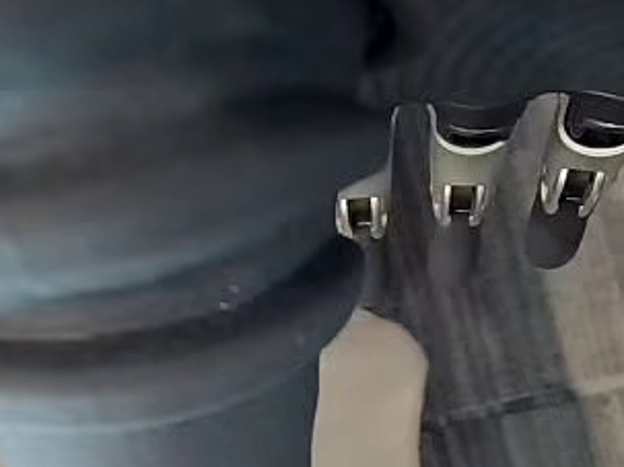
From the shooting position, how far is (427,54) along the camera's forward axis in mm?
72

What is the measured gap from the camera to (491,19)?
72 mm

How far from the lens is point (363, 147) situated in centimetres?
6.3

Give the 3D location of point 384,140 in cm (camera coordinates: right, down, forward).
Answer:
(0.8, -0.9, 6.6)

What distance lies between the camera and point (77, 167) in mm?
48

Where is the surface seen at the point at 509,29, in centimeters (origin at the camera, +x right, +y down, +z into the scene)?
(2.3, -2.3, 7.3)

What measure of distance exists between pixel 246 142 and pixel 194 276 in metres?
0.01

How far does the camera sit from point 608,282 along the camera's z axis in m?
0.53

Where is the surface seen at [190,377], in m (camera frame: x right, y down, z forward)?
(-0.011, 0.013, 0.055)

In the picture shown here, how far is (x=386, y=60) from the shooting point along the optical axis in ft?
0.23

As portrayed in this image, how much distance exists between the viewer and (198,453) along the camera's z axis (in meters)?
0.06

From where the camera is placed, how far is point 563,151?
14.8 centimetres

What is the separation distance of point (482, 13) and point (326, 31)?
2.4 centimetres

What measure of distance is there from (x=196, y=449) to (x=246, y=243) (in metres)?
0.02

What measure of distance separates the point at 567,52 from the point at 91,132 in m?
0.06

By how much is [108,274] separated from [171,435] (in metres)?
0.02

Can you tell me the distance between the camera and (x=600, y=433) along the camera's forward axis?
0.53 meters

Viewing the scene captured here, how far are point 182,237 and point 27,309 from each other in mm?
15
